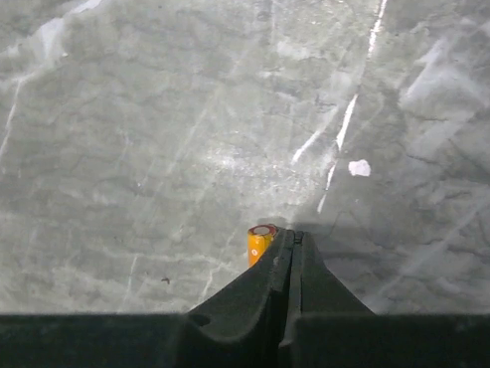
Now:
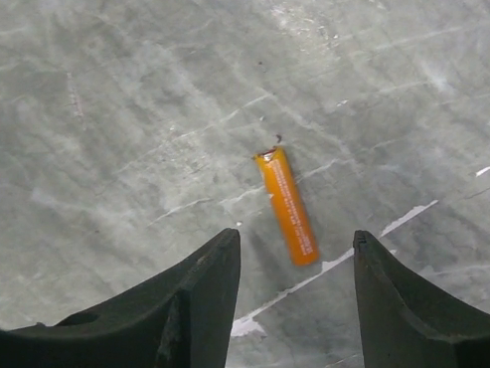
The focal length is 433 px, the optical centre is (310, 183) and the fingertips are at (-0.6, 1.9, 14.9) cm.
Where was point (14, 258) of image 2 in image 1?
out of view
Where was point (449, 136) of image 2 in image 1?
[271, 198]
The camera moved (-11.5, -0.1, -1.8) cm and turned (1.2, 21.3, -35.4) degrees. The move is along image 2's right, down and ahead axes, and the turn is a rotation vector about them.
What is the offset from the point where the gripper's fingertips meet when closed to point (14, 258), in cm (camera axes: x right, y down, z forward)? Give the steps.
Match in image 1: out of view, so can't triangulate
Depth by eye ≈ 17.1 cm
Right of the camera ≈ -11.9 cm
Down from the camera ≈ 3.0 cm
From the fingertips = (right, down, depth) − fingertips = (-11.9, 3.0, 17.1) − (-0.6, 1.9, 14.9) = (-11.3, 1.1, 2.2) cm
Is that point where the fingertips would close? no
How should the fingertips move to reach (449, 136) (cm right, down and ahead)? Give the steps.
Match in image 1: (271, 198)
Lens distortion: small
With the camera's turn undone = (271, 198) rotated by (-1.2, -21.3, 35.4) degrees = (101, 128)
Shift in x = 101 − 449 = -348 px
Pixels from centre = 101 − 310 = -209 px
Depth = (focal length × move right − pixels from centre × move ahead) / shift = (433 × (-11.5) − (-209) × (-1.8)) / (-348) = (-4979.5 − 376.2) / (-348) = -5355.7 / (-348) = 15.4 cm
Right of the camera = (x − centre x) × depth / focal length = (449 − 310) × 15.4 / 433 = 4.9 cm
Down from the camera = (y − centre y) × depth / focal length = (136 − 183) × 15.4 / 433 = -1.7 cm
From the fingertips = (right, down, depth) − fingertips = (4.9, -1.7, 15.4) − (-0.6, 1.9, 14.9) = (5.5, -3.6, 0.5) cm
Is that point where the fingertips would close? no
